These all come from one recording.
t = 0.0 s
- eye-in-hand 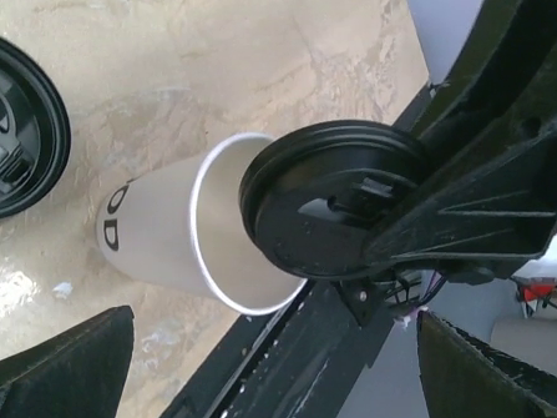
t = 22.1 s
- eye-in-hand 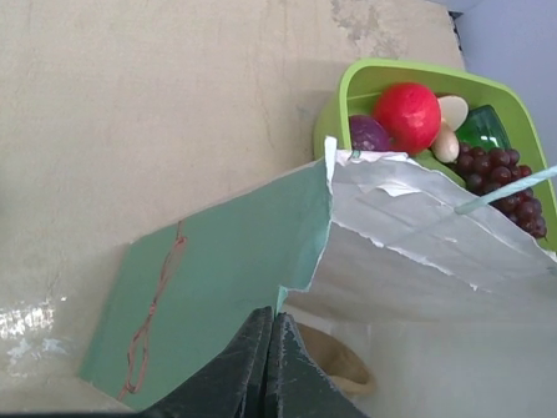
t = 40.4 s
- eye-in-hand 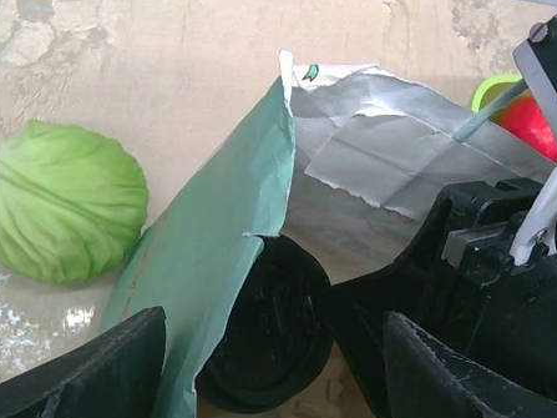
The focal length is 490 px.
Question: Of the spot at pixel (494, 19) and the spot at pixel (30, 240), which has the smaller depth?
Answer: The spot at pixel (30, 240).

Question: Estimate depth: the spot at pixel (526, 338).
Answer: About 0.142 m.

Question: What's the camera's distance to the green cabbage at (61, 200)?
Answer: About 0.274 m.

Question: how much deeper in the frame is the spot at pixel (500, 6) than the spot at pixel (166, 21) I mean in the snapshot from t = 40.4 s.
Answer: About 0.212 m.

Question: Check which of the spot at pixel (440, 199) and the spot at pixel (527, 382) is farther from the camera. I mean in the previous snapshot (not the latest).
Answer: The spot at pixel (527, 382).

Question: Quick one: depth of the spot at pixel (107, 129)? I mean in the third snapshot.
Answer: About 0.381 m.

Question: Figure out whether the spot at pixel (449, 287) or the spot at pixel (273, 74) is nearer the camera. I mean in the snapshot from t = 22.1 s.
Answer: The spot at pixel (449, 287).

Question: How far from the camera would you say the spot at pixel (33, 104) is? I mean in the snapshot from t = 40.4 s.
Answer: About 0.363 m.

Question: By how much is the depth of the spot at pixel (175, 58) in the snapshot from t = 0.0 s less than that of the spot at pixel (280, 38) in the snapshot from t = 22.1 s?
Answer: 0.199 m.

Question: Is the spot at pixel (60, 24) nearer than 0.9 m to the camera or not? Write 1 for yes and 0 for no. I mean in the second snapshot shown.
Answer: 1

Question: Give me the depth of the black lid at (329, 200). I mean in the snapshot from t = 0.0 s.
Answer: About 0.194 m.

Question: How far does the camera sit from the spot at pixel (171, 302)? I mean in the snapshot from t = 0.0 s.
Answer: About 0.327 m.

